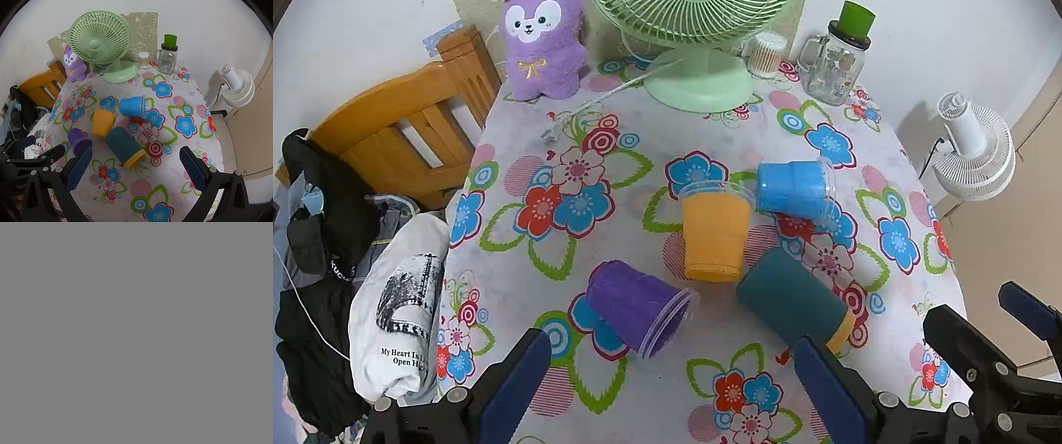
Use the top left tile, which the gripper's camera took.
**Question:** Depth reading at the point at [73, 74]? I need it in inches. Round it. Format: JSON
**Answer:** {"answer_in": 18}

**Question:** does the teal cup near [123, 146] sit further than 20 inches away from the lens
Format: JSON
**Answer:** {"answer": false}

**Question:** Estimate the camera's range to the point at [137, 119]. I need it in inches. Round it. Format: JSON
**Answer:** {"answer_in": 14}

**Question:** Please tell me whether the point at [72, 119] or the point at [191, 193] is farther from the camera. Format: JSON
**Answer:** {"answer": "point at [72, 119]"}

**Question:** what is distance of the point at [218, 150] to the camera
I need it in inches. Round it. Format: JSON
**Answer:** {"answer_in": 10}

**Question:** Which is further into the scene, the point at [60, 132] or the point at [138, 74]? Format: JSON
**Answer:** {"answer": "point at [138, 74]"}

**Question:** Please compute the straight-line distance between the point at [73, 74] and the teal cup near [123, 146]. I need it in inches. Round it. Format: JSON
**Answer:** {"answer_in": 18}

